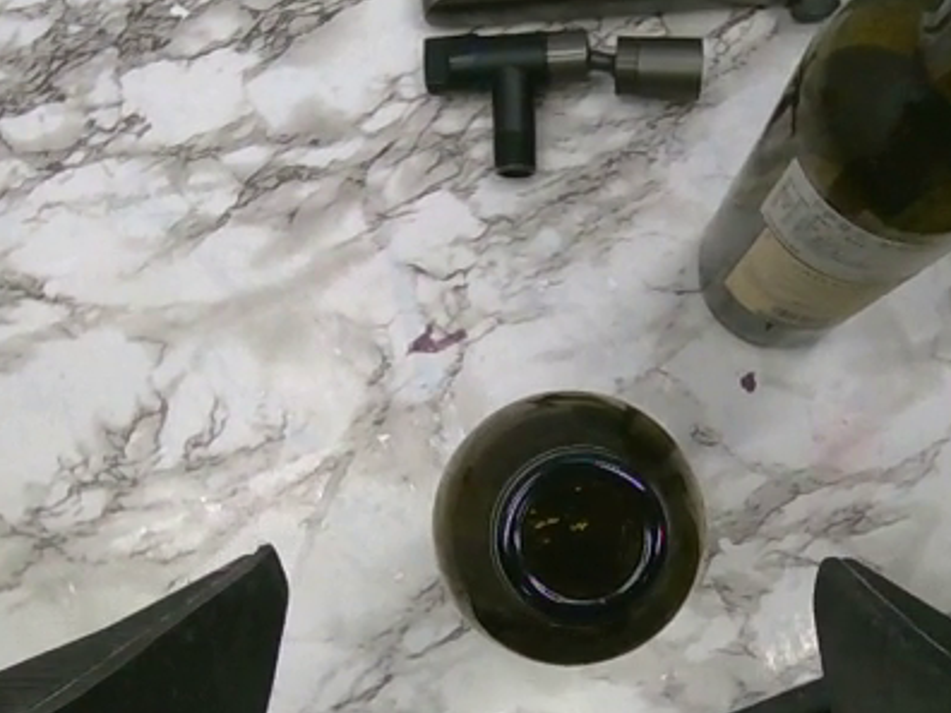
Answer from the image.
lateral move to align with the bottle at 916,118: right: 8.8 centimetres
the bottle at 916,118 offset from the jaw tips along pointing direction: 13.4 centimetres
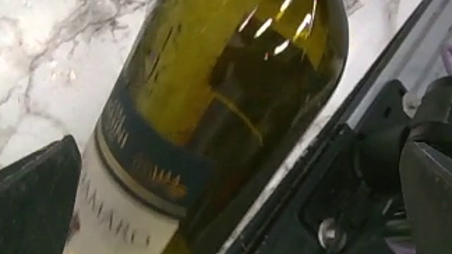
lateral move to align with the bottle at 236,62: left: 0.2 centimetres
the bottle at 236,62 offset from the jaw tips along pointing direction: 4.1 centimetres
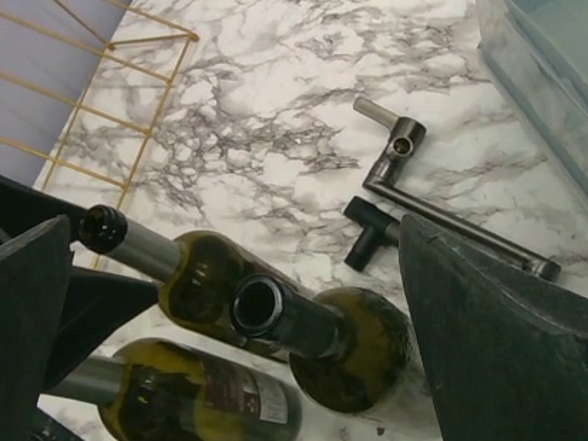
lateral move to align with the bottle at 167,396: left: 5.3 centimetres
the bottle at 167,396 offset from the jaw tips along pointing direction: 3.7 centimetres
